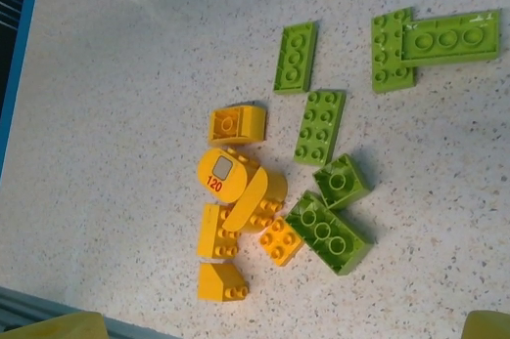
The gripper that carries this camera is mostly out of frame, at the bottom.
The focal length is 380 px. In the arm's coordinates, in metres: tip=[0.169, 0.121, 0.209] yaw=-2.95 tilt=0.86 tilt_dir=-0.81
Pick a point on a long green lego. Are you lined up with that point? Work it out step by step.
Long green lego: at (297, 55)
Spot straight below the gripper: (441, 296)
Error right in the image ≈ -0.100 m
Error up in the image ≈ 0.211 m
Image right, in the arm's axes = (cos(yaw), sin(yaw)) = (cos(-2.95), sin(-2.95)) = (-0.982, -0.190)
Image up, in the arm's axes = (-sin(yaw), cos(yaw)) = (0.190, -0.982)
Move = error right × image right + error up × image up = -0.100 × (-0.982, -0.190) + 0.211 × (0.190, -0.982) = (0.138, -0.188) m
Target = tip + move = (0.169, 0.121) + (0.138, -0.188) = (0.307, -0.067) m
Length of the move = √(0.138² + (-0.188)²) = 0.233 m
Lined up (within 0.02 m)? 0.233 ≥ 0.02, so no
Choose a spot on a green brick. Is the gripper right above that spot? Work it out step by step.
Green brick: at (325, 104)
Spot straight below the gripper: (441, 296)
Error right in the image ≈ -0.074 m
Error up in the image ≈ 0.156 m
Image right, in the arm's axes = (cos(yaw), sin(yaw)) = (cos(-2.95), sin(-2.95)) = (-0.982, -0.190)
Image up, in the arm's axes = (-sin(yaw), cos(yaw)) = (0.190, -0.982)
Move = error right × image right + error up × image up = -0.074 × (-0.982, -0.190) + 0.156 × (0.190, -0.982) = (0.102, -0.139) m
Target = tip + move = (0.169, 0.121) + (0.102, -0.139) = (0.271, -0.018) m
Length of the move = √(0.102² + (-0.139)²) = 0.172 m
Lined up (within 0.02 m)? 0.172 ≥ 0.02, so no
